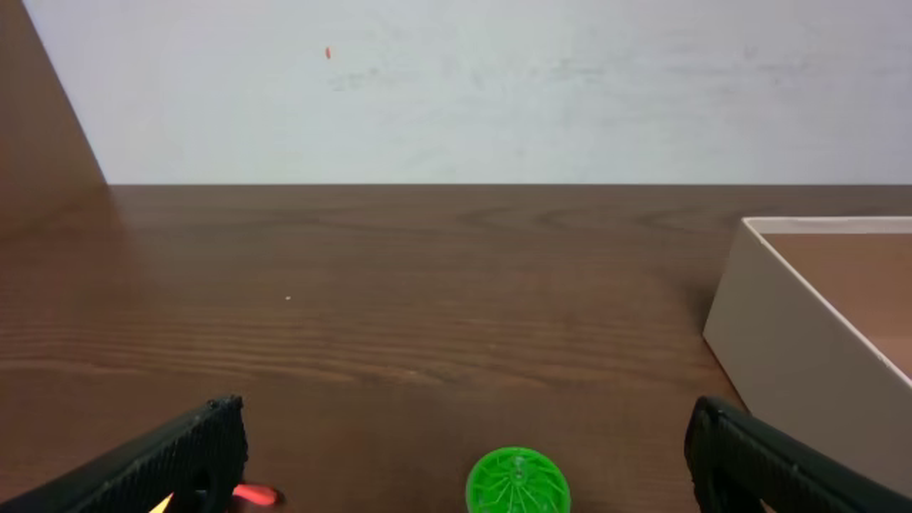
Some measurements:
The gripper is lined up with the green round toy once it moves thirty millimetres right and one hundred twenty-nine millimetres down.
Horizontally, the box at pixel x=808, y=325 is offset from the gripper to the right.
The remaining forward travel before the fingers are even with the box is one hundred thirty millimetres.
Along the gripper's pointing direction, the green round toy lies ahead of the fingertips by eighty-five millimetres.
